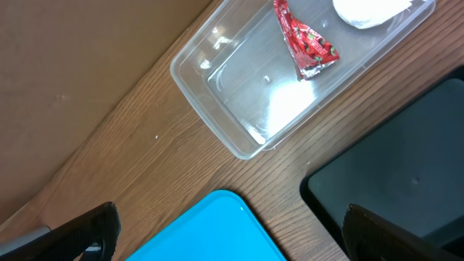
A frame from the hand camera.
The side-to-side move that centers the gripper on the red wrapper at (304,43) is 115mm right.
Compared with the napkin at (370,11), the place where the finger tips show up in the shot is lower.
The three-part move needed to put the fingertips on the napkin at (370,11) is 193mm right, 87mm up and 294mm forward.
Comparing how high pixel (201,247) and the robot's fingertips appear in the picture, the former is lower.
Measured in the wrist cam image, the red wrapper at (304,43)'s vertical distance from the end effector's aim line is 41mm up.
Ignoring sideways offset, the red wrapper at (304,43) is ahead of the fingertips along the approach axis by 318mm.
